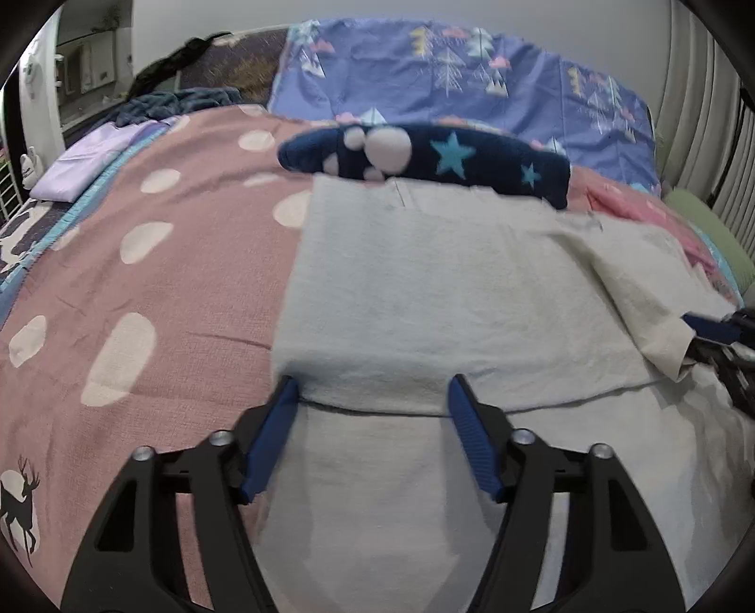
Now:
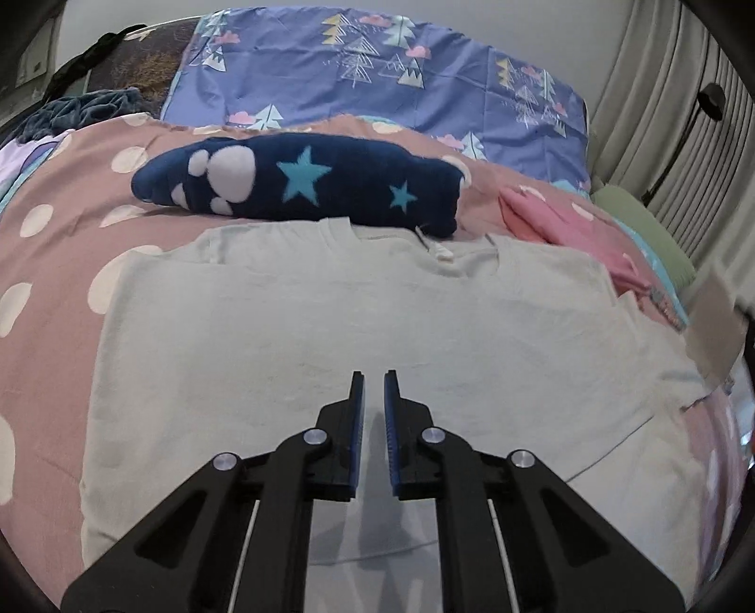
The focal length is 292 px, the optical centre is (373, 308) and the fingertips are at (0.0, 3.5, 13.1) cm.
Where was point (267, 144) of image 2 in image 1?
[416, 128]
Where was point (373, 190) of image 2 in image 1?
[509, 168]
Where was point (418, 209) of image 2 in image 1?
[542, 185]
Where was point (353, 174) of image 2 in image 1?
[493, 155]
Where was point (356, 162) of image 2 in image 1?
[493, 146]
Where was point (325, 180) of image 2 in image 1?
[471, 159]
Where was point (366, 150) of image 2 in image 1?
[497, 138]
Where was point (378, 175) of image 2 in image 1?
[512, 157]
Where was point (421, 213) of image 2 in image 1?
[544, 189]
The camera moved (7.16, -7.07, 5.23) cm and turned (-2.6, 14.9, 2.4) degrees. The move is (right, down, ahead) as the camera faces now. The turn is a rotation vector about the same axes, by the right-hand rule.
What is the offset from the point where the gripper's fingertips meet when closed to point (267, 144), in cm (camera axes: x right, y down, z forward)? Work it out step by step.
Match in image 1: (416, 128)
Lens distortion: too large to triangulate
Depth by eye ≈ 24.5 cm
Right of the camera ≈ -10.6 cm
Down from the camera ≈ -16.4 cm
From the fingertips = (right, down, depth) - fingertips = (-10.6, -16.4, 24.5) - (0.0, 3.5, 13.1) = (-10.6, -19.9, 11.4) cm
Would the fingertips close on that exact spot? no
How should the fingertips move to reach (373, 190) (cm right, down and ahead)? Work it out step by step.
Match in image 1: (509, 168)
Lens distortion: too large to triangulate
Depth by eye ≈ 24.9 cm
Right of the camera ≈ 0.0 cm
Down from the camera ≈ -10.7 cm
From the fingertips = (right, down, depth) - fingertips = (0.0, -10.7, 24.9) - (0.0, 3.5, 13.1) = (0.0, -14.2, 11.8) cm
Would the fingertips close on that exact spot? no
